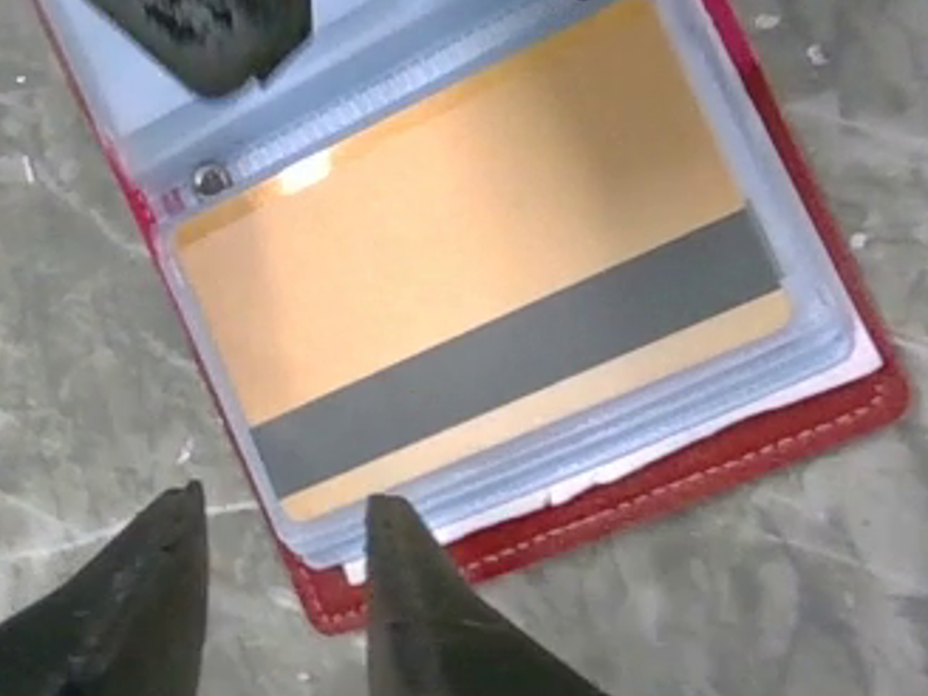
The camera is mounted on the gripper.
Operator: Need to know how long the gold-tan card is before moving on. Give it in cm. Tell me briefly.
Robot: End to end, the gold-tan card spans about 8.5 cm.
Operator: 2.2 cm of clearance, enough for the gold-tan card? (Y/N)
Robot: N.
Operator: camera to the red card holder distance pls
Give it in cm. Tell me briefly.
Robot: The red card holder appears at a camera distance of 18.4 cm.
